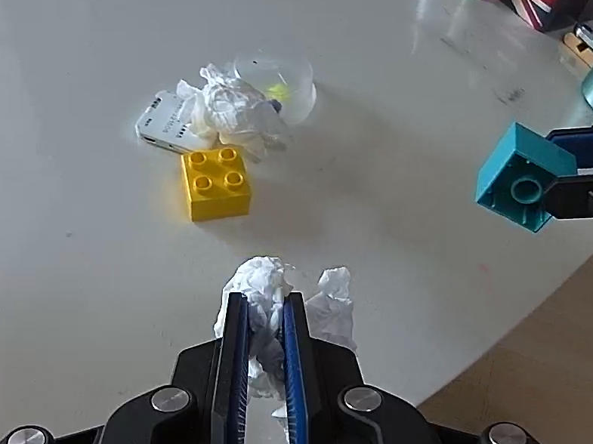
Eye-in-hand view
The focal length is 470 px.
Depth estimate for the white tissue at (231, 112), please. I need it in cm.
24.6 cm.

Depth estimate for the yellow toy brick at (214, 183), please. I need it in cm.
23.3 cm.

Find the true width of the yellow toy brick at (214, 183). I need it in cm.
3.1 cm.

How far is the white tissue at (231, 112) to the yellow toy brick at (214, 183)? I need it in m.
0.042 m.

